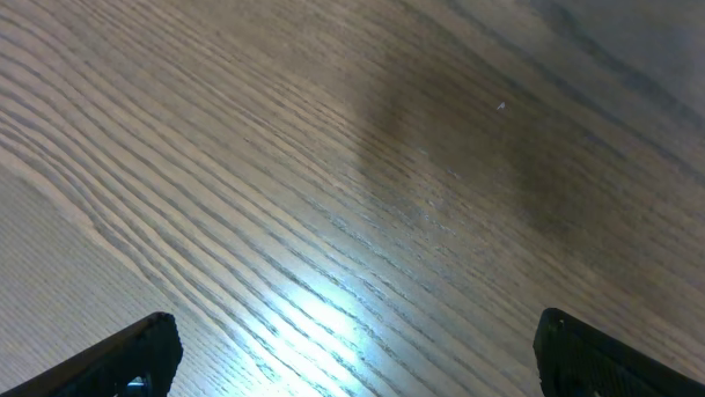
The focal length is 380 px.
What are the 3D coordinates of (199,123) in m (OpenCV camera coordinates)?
(-0.083, -0.041, 0.203)

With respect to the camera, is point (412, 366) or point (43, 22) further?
point (43, 22)

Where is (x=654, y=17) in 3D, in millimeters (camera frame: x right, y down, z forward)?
(134, -80, 167)

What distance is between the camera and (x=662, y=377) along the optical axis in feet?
0.212

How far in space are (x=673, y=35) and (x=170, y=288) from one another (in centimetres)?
27.6

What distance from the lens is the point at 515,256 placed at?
0.180 meters

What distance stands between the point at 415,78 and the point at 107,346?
0.162 m

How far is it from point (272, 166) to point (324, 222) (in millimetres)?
41

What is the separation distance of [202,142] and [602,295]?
0.214 metres

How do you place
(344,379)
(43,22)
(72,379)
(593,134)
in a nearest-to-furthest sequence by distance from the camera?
(72,379)
(593,134)
(344,379)
(43,22)

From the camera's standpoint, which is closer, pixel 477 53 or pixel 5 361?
pixel 477 53

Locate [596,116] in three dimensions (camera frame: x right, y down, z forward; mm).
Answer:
(112, -38, 172)

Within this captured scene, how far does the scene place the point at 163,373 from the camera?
0.285ft

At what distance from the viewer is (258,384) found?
0.666 feet

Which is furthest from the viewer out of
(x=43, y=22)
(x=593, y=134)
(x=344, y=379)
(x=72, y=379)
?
(x=43, y=22)

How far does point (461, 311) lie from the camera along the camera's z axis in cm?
18.5

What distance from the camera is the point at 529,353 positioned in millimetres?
180

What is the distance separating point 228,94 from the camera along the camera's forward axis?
20.0 centimetres

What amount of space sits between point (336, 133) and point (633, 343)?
171mm

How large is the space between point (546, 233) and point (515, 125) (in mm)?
53

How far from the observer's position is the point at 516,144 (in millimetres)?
178

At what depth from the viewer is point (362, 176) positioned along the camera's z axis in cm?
19.0

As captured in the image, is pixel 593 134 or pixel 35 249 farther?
pixel 35 249
